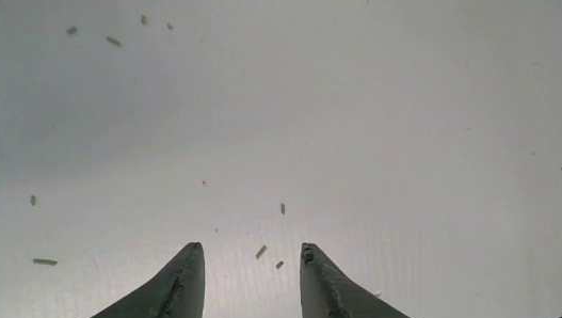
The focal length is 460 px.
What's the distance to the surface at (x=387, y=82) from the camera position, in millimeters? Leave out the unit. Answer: 275
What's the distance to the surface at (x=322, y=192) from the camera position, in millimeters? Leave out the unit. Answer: 264
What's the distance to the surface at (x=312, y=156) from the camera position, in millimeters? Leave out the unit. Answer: 259
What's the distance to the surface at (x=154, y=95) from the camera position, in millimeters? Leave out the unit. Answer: 220
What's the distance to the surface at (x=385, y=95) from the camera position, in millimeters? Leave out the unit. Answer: 276
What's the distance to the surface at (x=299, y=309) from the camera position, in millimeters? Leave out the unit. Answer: 266
